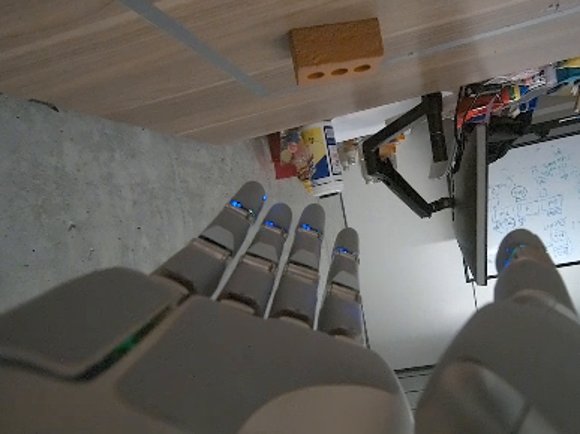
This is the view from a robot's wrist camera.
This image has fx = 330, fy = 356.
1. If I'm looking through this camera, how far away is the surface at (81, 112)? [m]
around 0.520 meters
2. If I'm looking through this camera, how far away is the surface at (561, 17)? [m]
around 0.420 meters
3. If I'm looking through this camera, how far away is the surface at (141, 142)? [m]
around 0.632 meters
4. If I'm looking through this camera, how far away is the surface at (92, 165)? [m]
around 0.531 meters
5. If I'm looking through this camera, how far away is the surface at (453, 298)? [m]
around 2.276 meters
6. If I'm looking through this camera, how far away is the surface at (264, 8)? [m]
around 0.328 meters
